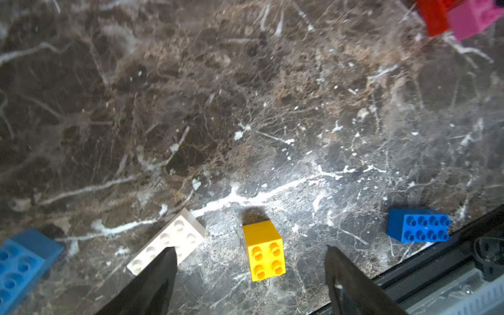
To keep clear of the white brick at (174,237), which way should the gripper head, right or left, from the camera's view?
Right.

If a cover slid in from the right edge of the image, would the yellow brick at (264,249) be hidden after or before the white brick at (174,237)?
Before.

